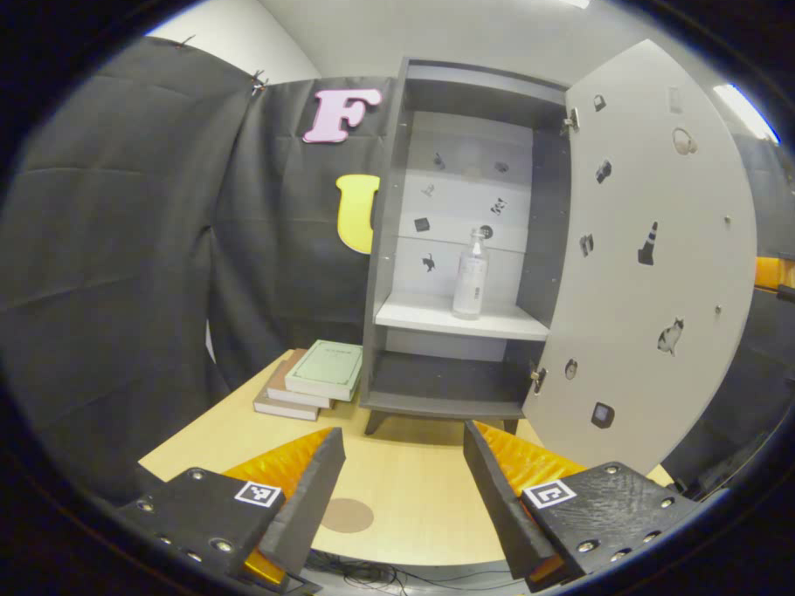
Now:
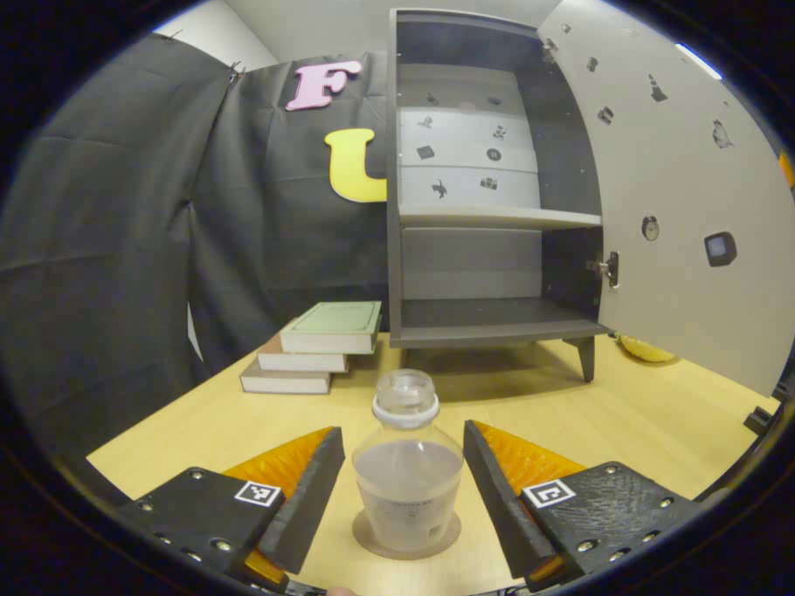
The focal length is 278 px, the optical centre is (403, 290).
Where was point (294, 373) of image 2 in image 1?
[292, 404]
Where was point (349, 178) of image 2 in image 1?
[354, 227]
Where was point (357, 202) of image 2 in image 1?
[359, 253]
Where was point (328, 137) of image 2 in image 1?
[340, 180]
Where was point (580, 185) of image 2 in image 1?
[548, 291]
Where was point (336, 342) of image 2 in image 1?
[324, 390]
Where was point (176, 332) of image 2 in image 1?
[194, 341]
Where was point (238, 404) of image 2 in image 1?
[250, 422]
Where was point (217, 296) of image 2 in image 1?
[233, 315]
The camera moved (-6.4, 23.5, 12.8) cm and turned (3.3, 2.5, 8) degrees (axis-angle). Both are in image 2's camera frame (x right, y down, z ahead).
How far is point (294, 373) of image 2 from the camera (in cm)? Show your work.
Same point in image 1: (292, 404)
Lens distortion: too large to triangulate
Depth ≈ 46.9 cm
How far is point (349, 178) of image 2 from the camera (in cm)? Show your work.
Same point in image 1: (354, 227)
Lens distortion: too large to triangulate
Depth ≈ 80.0 cm
